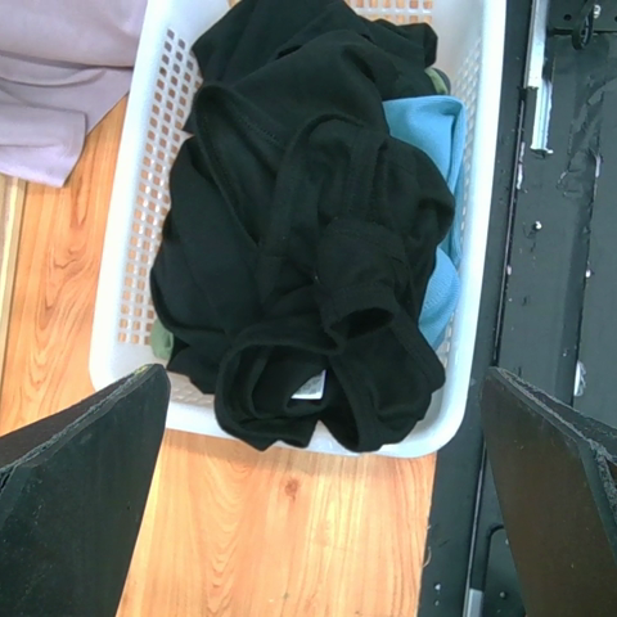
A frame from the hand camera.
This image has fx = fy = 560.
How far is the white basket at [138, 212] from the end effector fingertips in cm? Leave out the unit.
32.2
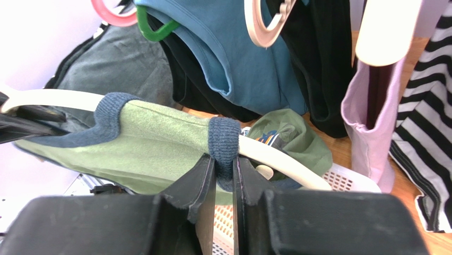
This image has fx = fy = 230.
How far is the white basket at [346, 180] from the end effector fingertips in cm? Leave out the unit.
35.3
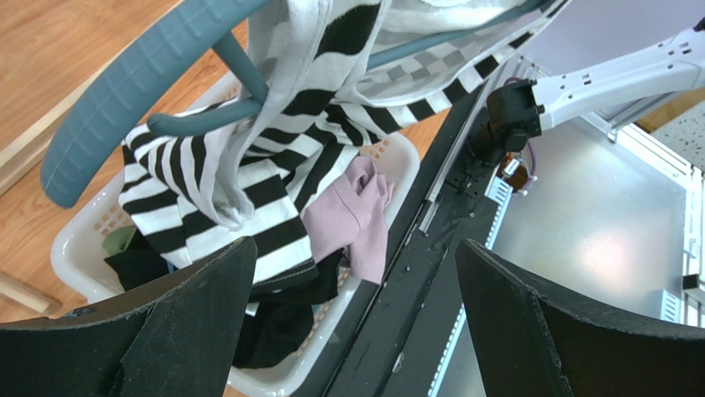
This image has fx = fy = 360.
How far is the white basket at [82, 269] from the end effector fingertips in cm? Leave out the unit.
31.2
